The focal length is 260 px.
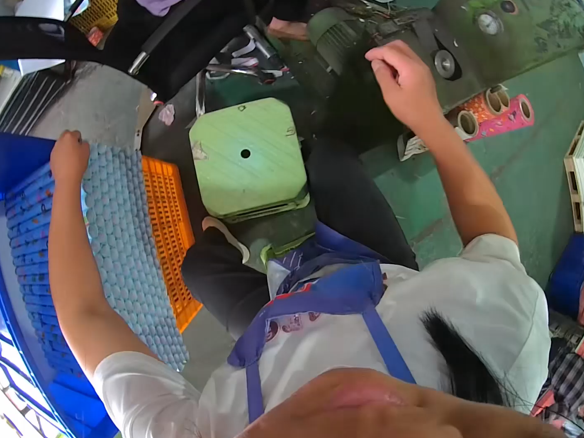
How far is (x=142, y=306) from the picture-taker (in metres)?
0.51

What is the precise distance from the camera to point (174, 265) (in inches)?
33.60

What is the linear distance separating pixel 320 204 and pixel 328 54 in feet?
2.08

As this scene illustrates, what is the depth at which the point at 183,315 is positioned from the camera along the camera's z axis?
84.3 centimetres

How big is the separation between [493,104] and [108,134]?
1.78 metres

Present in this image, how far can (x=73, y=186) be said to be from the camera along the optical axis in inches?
11.09

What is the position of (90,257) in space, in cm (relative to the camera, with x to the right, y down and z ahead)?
(-29.1, 5.7, 28.2)

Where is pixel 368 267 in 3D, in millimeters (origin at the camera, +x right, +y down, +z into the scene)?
(100, 63, 318)

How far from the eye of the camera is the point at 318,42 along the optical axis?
806 millimetres

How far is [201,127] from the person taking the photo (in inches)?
24.19

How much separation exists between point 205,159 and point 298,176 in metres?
0.25

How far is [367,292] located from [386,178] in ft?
3.58

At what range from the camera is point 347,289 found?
289mm

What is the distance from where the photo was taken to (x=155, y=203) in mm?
823

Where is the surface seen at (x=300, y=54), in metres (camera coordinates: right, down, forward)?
(0.045, -0.692, 0.914)

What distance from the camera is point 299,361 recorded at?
9.17 inches
